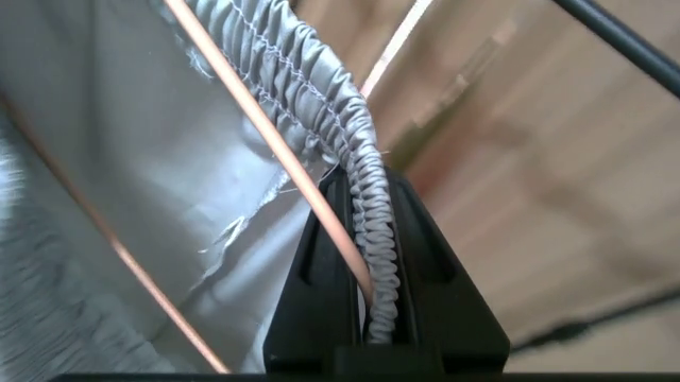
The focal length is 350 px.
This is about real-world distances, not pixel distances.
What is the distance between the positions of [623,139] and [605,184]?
0.091 m

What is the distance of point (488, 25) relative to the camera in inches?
23.37

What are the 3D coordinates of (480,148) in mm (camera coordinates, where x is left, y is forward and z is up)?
(-297, 720, 94)

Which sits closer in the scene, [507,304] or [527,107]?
[527,107]

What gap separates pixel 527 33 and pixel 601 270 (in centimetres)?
50.6

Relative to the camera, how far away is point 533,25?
0.559 meters

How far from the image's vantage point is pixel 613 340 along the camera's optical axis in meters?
0.775

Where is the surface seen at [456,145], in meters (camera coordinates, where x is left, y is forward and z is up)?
(-0.255, 0.748, 0.102)

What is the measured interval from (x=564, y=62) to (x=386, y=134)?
0.382 metres

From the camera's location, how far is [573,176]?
2.130 feet

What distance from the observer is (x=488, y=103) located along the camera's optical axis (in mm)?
664

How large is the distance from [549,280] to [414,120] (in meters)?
0.484

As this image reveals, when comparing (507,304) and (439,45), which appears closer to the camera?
(439,45)

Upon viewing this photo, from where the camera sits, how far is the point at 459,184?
79.2cm

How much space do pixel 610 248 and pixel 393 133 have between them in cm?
50.1

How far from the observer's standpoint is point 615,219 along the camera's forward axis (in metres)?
0.646

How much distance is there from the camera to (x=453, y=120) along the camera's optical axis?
0.721m

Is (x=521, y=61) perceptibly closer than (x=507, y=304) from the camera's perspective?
Yes

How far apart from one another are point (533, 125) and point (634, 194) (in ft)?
0.687

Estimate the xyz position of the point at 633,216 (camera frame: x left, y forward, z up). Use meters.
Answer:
(-0.541, 0.626, -0.044)

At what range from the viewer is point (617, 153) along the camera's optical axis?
1.934 ft
